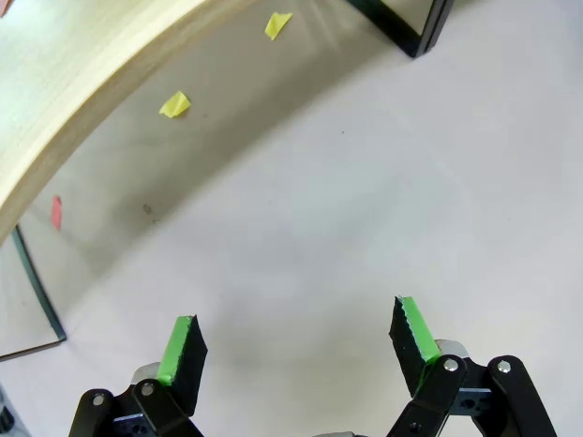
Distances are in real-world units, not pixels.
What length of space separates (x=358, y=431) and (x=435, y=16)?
0.30 meters

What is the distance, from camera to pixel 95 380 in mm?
253

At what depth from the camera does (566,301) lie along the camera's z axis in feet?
0.69

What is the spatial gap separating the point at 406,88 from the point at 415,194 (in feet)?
0.27

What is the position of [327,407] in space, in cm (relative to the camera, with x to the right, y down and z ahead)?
(2.7, 14.2, 22.8)

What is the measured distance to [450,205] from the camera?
229 mm

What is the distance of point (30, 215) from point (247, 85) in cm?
25.5

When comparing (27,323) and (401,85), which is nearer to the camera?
(401,85)

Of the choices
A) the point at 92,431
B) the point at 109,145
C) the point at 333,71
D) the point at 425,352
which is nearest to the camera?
the point at 92,431

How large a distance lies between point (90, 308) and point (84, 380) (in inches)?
2.96

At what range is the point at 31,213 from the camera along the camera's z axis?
0.905 ft

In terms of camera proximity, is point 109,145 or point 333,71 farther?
point 109,145

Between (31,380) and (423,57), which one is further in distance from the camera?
(31,380)

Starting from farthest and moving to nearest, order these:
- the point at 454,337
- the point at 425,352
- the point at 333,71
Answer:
the point at 333,71, the point at 454,337, the point at 425,352

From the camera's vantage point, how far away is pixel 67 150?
0.333ft

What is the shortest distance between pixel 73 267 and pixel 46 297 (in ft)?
0.17

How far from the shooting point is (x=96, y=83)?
0.296 feet

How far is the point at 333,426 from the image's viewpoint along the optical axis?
22.6 cm

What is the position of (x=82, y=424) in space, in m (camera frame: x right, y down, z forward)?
(-0.059, 0.058, 0.070)

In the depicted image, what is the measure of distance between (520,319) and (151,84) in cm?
36.4

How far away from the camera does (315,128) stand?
245 millimetres

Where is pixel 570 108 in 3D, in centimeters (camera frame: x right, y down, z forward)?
(25.2, -10.2, 22.0)

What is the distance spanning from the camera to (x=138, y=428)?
3.37 inches
